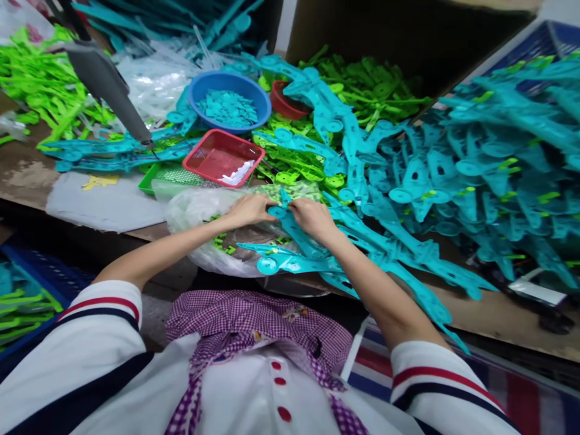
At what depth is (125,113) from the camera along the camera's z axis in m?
0.259

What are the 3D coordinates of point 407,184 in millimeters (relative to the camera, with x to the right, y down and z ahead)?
(235, -89, 442)

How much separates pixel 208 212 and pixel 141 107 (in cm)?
48.4

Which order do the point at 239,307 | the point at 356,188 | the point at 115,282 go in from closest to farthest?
the point at 115,282 → the point at 239,307 → the point at 356,188

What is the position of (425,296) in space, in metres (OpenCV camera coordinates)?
(0.277, 0.219, 0.452)

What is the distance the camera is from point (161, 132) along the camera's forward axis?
16.55 inches

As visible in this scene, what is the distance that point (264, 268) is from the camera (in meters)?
0.355

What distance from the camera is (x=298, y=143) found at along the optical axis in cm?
46.5

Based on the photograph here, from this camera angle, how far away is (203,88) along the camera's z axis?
0.431 m

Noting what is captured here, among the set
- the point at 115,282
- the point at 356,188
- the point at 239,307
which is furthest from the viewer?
the point at 356,188

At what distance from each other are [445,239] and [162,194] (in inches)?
28.20

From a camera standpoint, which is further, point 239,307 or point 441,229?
point 441,229

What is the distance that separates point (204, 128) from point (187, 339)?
605mm

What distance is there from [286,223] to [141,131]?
0.365 metres

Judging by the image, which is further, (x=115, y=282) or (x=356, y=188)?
(x=356, y=188)

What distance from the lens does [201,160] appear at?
44.6 cm

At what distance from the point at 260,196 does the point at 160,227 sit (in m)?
0.244

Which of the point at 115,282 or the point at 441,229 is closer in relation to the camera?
the point at 115,282

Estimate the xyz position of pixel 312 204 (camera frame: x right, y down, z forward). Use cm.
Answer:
(3.9, -3.1, 36.7)

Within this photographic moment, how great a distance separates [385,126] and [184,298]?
0.841 meters

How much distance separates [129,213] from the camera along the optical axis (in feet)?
1.234

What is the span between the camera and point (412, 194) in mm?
429

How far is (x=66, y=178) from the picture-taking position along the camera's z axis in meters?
0.370
